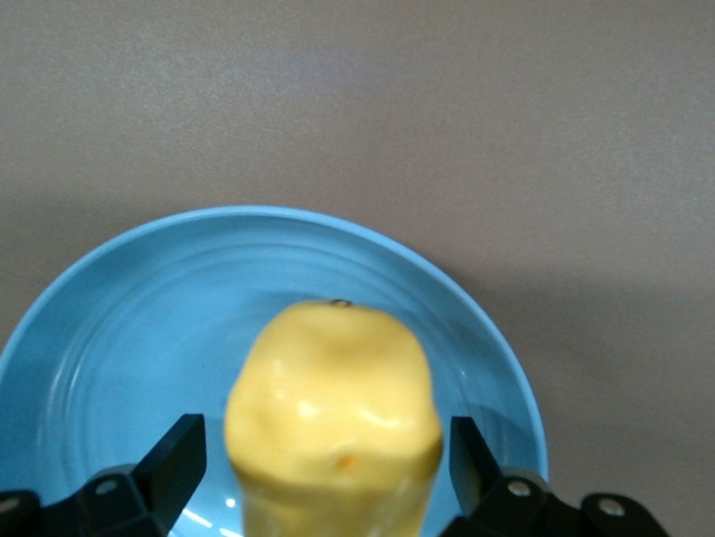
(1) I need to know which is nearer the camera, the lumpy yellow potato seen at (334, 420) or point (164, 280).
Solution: Checking the lumpy yellow potato seen at (334, 420) against point (164, 280), the one with less depth is the lumpy yellow potato seen at (334, 420).
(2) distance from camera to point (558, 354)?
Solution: Point (558, 354) sits 6.5 inches from the camera.
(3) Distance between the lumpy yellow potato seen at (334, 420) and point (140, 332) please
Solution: A straight line from the lumpy yellow potato seen at (334, 420) to point (140, 332) would be 3.2 inches long.
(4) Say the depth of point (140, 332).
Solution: The image puts point (140, 332) at a depth of 6.3 inches.
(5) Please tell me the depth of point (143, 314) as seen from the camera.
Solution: Along the camera's viewing axis, point (143, 314) is 6.2 inches out.
